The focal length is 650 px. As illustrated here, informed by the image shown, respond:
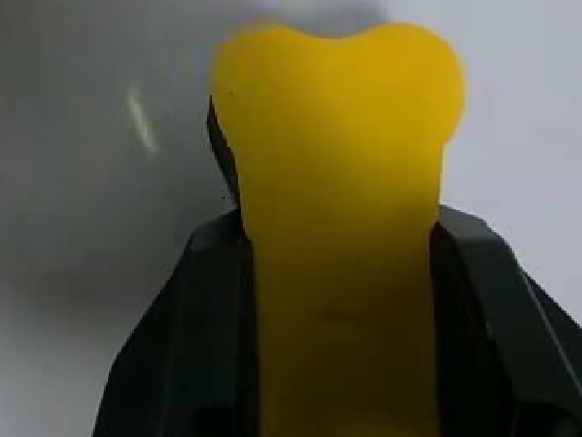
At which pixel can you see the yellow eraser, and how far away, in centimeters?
(343, 271), 8.4 centimeters

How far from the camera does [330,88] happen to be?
82mm

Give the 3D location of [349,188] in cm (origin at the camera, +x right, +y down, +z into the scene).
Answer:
(0.7, -0.4, 8.3)

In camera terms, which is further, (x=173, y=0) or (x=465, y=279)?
(x=173, y=0)

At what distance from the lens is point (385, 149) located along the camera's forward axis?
8.3 cm

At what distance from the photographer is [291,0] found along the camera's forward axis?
107mm

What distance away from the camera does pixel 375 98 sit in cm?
8.3

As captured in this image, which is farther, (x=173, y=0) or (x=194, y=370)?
(x=173, y=0)

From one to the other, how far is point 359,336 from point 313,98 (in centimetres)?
3.1

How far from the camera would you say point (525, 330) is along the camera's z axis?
0.068m

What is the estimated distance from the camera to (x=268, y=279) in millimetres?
83

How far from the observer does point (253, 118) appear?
8.2 cm

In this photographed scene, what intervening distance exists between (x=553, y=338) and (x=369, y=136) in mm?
32

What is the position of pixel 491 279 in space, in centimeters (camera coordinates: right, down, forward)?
(2.3, 0.7, 7.4)

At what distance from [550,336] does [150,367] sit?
0.041 meters

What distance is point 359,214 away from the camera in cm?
8.3
